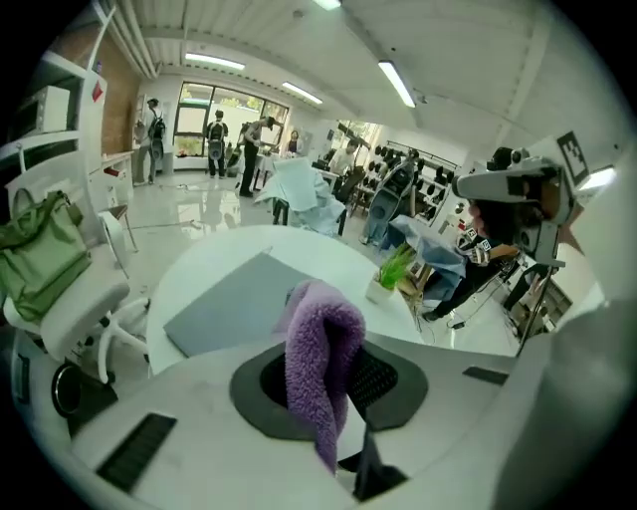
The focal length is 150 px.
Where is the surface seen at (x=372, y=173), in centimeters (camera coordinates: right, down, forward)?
(130.0, -206.5, 347.6)

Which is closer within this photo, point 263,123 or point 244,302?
point 244,302

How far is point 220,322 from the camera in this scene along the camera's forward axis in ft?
0.547

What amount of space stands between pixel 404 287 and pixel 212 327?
4.091 feet

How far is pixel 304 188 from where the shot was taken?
1.004 metres

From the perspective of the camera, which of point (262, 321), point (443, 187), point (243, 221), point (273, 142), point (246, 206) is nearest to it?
point (262, 321)

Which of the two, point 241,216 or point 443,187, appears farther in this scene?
point 443,187

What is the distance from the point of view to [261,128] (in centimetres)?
196.7

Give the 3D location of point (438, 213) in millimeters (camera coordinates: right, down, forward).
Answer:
(2579, -898, 2779)

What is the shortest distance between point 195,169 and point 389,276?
17.702ft

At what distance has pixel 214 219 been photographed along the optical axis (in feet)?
5.195

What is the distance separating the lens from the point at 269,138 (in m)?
4.323

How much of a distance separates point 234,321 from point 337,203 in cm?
108.5

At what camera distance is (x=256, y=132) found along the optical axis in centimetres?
191.3

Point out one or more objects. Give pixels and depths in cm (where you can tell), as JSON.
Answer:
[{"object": "notebook", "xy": [235, 298], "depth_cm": 20.2}, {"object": "cloth", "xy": [323, 363]}]

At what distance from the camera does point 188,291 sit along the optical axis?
187 mm

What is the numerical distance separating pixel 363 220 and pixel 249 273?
11.218 feet

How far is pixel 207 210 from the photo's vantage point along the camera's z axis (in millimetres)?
1704
